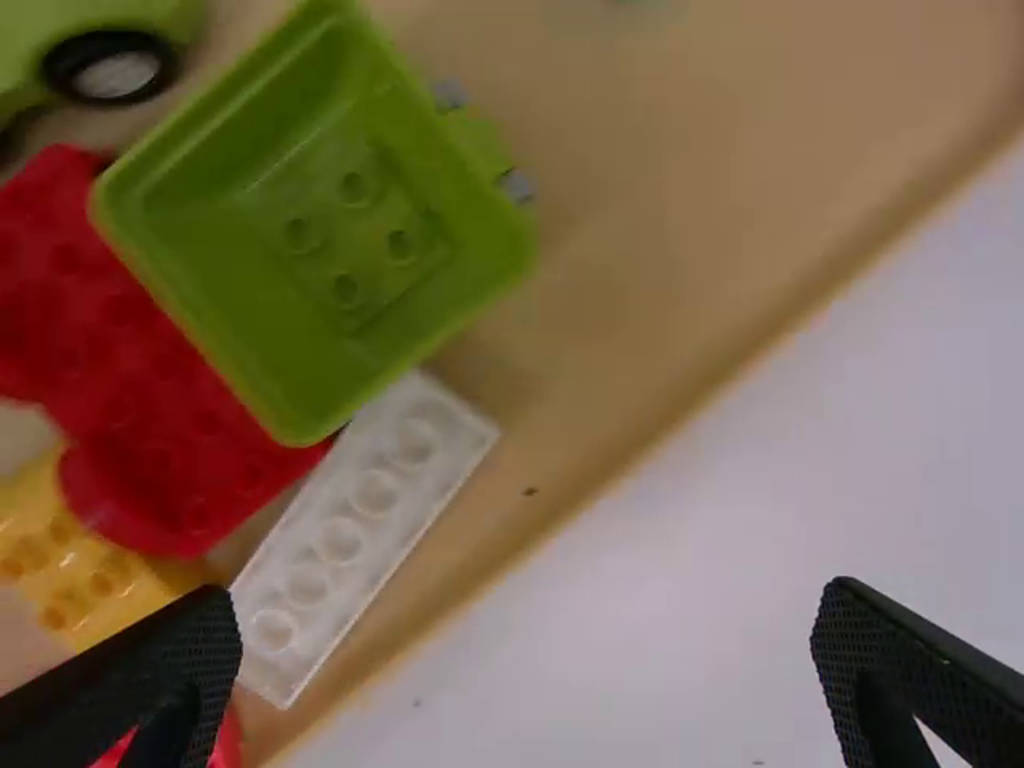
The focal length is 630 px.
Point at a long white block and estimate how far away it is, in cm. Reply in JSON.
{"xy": [360, 519], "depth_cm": 16.2}
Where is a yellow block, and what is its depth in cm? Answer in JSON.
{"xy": [64, 567], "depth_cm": 15.6}
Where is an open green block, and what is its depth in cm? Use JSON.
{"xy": [322, 240], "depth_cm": 14.2}
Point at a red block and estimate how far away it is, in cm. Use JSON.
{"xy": [178, 416], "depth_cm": 14.6}
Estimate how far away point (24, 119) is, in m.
0.161
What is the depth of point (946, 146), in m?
0.157
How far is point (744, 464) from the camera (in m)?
0.173
